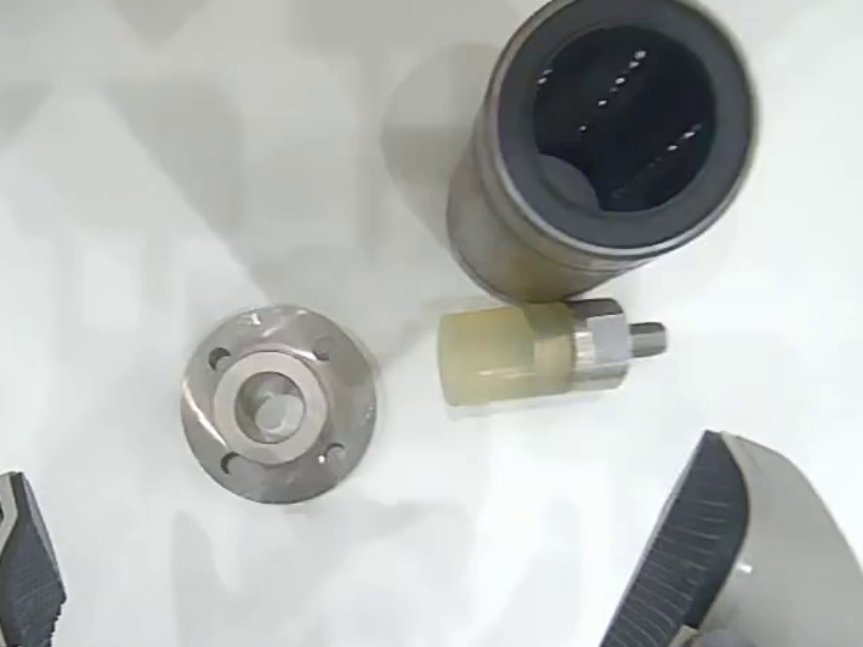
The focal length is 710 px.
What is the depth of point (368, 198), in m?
0.209
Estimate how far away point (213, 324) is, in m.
0.215
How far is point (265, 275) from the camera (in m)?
0.213
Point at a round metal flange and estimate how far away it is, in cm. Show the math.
Pixel: (278, 394)
Edge pixels: (279, 305), (279, 503)
Size in pixels = 503 - 305 = 198 px
True size ≈ 5.9 cm
Depth = focal length · true size / size in pixels = 710 · 5.9 / 198 = 21.2 cm
